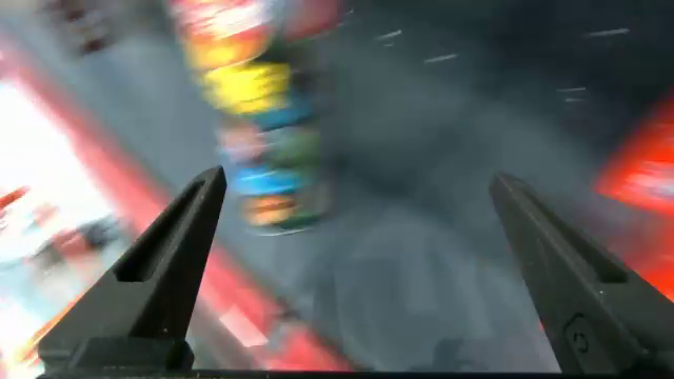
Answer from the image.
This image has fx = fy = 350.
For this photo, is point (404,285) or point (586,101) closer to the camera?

point (404,285)

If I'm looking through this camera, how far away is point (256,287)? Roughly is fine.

27 cm

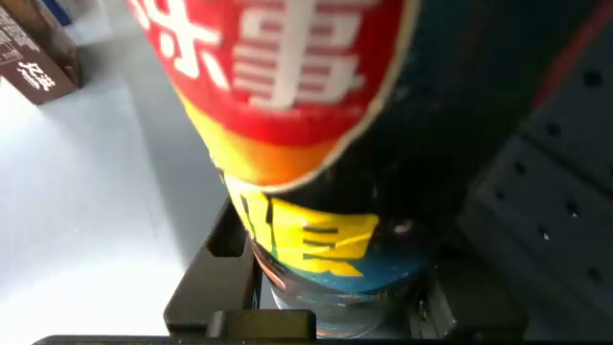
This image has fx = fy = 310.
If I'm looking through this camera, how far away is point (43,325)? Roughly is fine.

21 cm

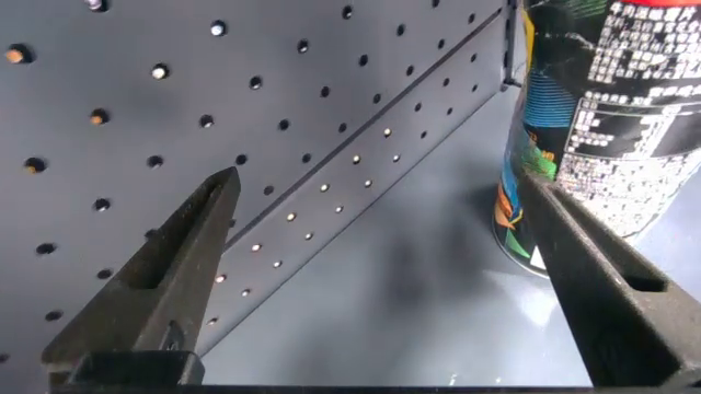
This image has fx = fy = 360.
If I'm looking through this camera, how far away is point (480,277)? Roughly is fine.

20 cm

